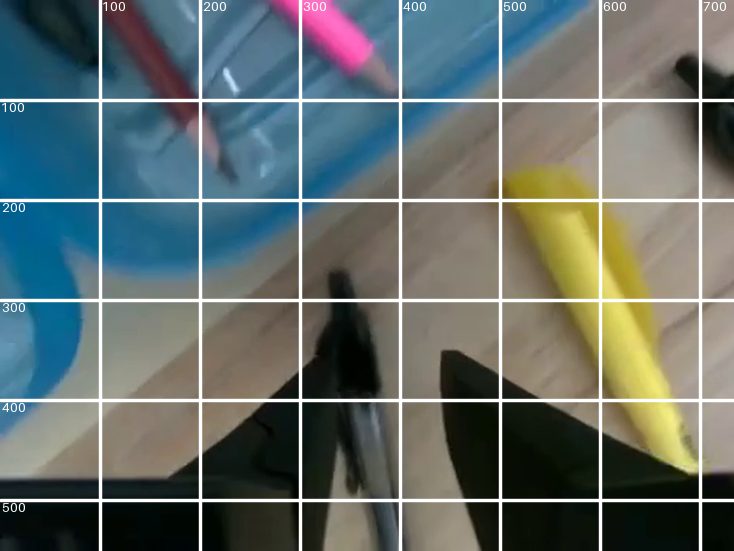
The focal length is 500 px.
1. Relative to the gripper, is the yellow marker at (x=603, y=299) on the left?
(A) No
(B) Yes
(A) No
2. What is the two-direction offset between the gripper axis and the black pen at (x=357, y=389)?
left by 6 mm / down by 6 mm
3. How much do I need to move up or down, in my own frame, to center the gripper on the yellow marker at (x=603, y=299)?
up by 15 mm
